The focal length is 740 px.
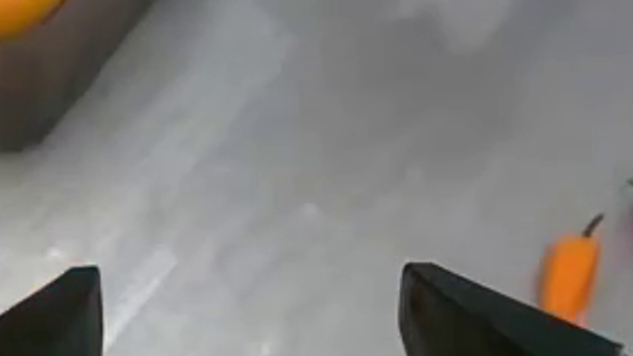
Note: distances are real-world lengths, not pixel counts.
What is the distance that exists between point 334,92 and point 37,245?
0.462 feet

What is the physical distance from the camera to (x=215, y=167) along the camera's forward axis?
0.290 metres

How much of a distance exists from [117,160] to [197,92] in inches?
1.85

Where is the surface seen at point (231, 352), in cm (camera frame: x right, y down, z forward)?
(-3.0, 6.1, 25.7)

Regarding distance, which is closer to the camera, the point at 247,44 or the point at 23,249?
the point at 23,249

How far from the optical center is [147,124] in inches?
11.41

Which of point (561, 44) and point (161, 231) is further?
point (561, 44)

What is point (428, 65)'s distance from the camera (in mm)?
344

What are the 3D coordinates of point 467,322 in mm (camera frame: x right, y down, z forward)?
(17, 17, 90)

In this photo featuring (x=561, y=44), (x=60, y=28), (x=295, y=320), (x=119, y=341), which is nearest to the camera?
(x=60, y=28)

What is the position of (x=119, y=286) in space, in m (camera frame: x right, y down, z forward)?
(-0.070, 0.039, 0.256)

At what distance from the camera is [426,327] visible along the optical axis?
101 mm

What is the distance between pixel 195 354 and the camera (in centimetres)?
25.2

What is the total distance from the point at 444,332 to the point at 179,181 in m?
0.200

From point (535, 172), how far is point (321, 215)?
0.099 meters

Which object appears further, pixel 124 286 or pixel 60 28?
pixel 124 286

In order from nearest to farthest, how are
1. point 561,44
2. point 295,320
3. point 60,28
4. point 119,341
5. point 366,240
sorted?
point 60,28, point 119,341, point 295,320, point 366,240, point 561,44

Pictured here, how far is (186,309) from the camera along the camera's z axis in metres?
0.259

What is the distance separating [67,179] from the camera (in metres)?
0.269

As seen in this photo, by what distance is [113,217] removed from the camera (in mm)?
267

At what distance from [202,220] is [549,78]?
17.9 cm

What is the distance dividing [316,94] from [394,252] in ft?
0.246

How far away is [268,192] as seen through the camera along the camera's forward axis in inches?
11.44
